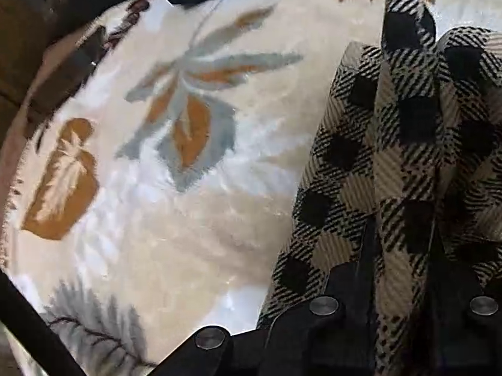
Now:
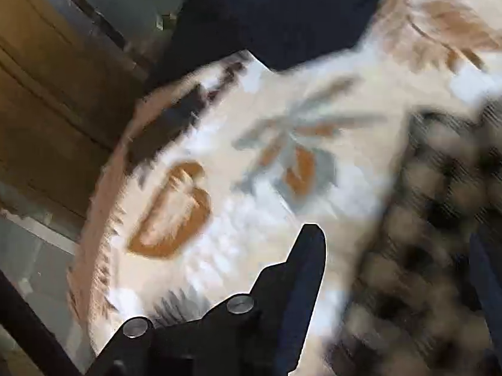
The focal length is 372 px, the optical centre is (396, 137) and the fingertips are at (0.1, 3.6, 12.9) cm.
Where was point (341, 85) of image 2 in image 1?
[249, 19]
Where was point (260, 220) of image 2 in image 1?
[140, 192]
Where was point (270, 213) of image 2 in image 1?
[151, 183]
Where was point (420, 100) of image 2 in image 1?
[345, 33]
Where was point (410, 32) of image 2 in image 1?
out of view
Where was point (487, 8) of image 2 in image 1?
out of view
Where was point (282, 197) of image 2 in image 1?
[166, 162]
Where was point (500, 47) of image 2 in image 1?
out of view
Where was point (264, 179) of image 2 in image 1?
[150, 139]
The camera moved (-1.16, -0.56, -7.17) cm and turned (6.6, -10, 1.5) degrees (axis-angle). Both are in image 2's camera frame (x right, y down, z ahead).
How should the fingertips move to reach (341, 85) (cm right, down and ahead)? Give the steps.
Same point in image 1: (249, 19)
Lens distortion: too large to triangulate
Depth by eye ≈ 33.1 cm
Right of the camera = (x - centre x) × depth / focal length = (341 - 396) × 33.1 / 372 = -4.9 cm
Down from the camera = (y - centre y) × depth / focal length = (85 - 137) × 33.1 / 372 = -4.6 cm
From the fingertips = (right, down, depth) - fingertips = (-4.9, -4.6, 33.1) - (0.1, 3.6, 12.9) = (-5.0, -8.2, 20.2) cm
Would closing now pinch that exact spot? no
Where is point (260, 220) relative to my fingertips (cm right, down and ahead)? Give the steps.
Same point in image 1: (140, 192)
Lens distortion: too large to triangulate
Depth by eye ≈ 27.5 cm
Right of the camera ≈ -10.8 cm
Down from the camera ≈ 6.5 cm
From the fingertips = (right, down, depth) - fingertips = (-10.8, 6.5, 27.5) - (0.1, 3.6, 12.9) = (-10.9, 2.9, 14.6) cm
Would closing now pinch that exact spot? no
